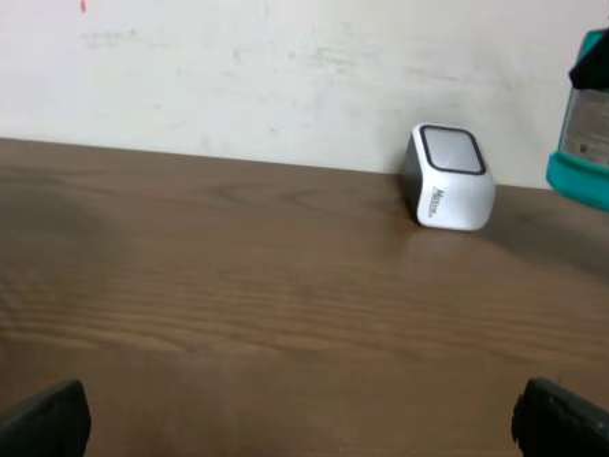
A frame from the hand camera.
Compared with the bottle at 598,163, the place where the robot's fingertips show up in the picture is lower.
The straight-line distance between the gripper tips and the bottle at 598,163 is 35.6 centimetres.
